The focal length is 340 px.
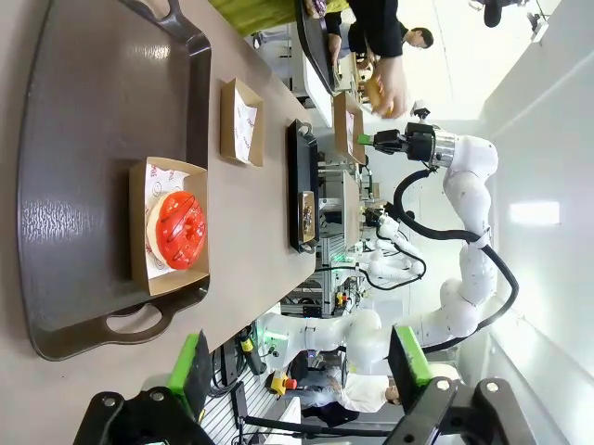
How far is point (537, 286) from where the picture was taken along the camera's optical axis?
8.746ft

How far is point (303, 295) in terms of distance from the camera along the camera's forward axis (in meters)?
2.701

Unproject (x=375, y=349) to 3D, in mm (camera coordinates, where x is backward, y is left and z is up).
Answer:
(-991, -249, -387)

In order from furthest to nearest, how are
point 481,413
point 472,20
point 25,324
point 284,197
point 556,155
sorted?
point 472,20
point 556,155
point 284,197
point 25,324
point 481,413

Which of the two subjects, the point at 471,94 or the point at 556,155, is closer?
the point at 556,155

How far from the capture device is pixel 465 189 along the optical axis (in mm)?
689

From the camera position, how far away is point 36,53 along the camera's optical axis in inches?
7.80

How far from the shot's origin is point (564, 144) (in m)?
2.116

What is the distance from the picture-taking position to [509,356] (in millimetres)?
3121

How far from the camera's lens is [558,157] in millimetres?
2250

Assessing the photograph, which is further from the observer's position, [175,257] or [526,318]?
[526,318]

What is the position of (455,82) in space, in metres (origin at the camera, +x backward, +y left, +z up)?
(-3.921, -2.153, 1.956)

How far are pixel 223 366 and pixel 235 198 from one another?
47.1 cm

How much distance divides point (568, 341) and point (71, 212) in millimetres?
3141

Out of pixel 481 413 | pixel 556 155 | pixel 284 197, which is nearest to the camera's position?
pixel 481 413

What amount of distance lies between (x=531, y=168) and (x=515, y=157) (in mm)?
418

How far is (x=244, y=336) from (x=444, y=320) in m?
0.553

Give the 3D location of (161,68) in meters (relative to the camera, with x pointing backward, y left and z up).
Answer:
(-0.378, 0.175, 0.206)

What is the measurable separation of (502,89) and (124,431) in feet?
14.616

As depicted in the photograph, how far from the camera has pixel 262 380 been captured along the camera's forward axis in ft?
3.554

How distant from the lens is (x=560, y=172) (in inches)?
88.60

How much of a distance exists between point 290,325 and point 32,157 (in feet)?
3.259

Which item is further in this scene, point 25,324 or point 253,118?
point 253,118
